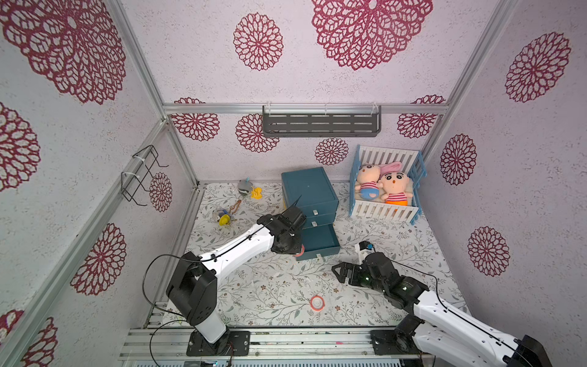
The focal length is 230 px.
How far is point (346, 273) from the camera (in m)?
0.731
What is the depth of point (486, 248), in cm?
80.2
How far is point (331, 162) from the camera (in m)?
1.209
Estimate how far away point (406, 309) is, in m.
0.586
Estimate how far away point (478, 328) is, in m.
0.471
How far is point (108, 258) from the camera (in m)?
0.698
